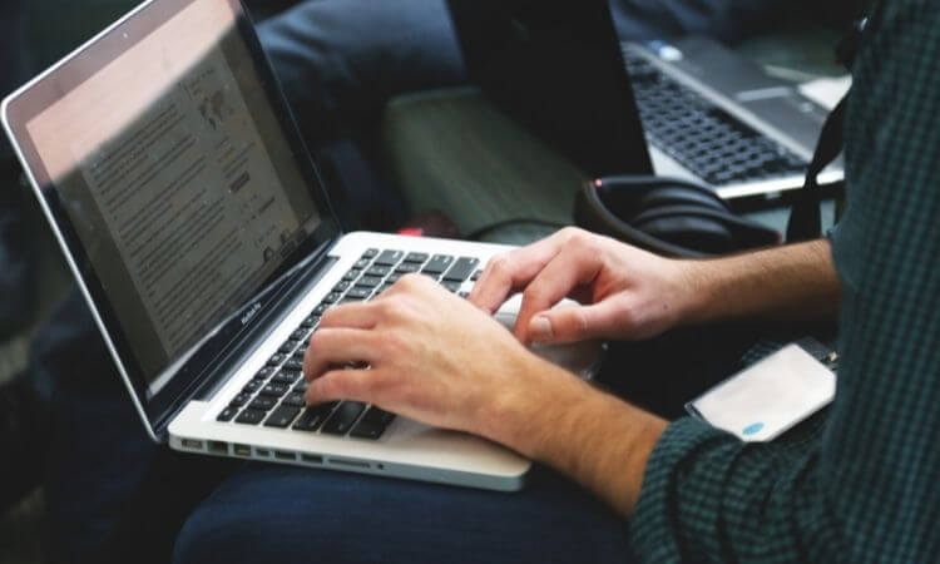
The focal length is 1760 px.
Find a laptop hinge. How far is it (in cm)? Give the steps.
Pixel: (252, 335)
Opposite edges: (157, 435), (330, 245)
Size in pixels = sqrt((330 - 157)**2 + (435 - 245)**2) = 257 px
Real size ~ 16.7 cm
Distance = focal length * real size / size in pixels = 1760 * 16.7 / 257 = 114.4 cm
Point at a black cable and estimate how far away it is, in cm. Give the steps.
Pixel: (510, 223)
Opposite edges: (466, 235), (569, 224)
Size in pixels = sqrt((569 - 466)**2 + (235 - 224)**2) = 104 px
Real size ~ 8.1 cm
Distance = focal length * real size / size in pixels = 1760 * 8.1 / 104 = 137.1 cm
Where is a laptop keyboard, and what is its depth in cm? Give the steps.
Pixel: (287, 361)
Opposite edges: (265, 424), (433, 256)
Size in pixels = sqrt((433 - 265)**2 + (424 - 256)**2) = 238 px
Real size ~ 14.6 cm
Distance = focal length * real size / size in pixels = 1760 * 14.6 / 238 = 108.0 cm
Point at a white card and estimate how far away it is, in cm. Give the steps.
Pixel: (768, 396)
Opposite edges: (701, 417), (834, 374)
Size in pixels = sqrt((834 - 701)**2 + (417 - 374)**2) = 140 px
Real size ~ 8.4 cm
Distance = focal length * real size / size in pixels = 1760 * 8.4 / 140 = 105.6 cm
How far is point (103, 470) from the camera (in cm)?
158.2
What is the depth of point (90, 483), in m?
1.574
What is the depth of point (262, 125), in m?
1.195
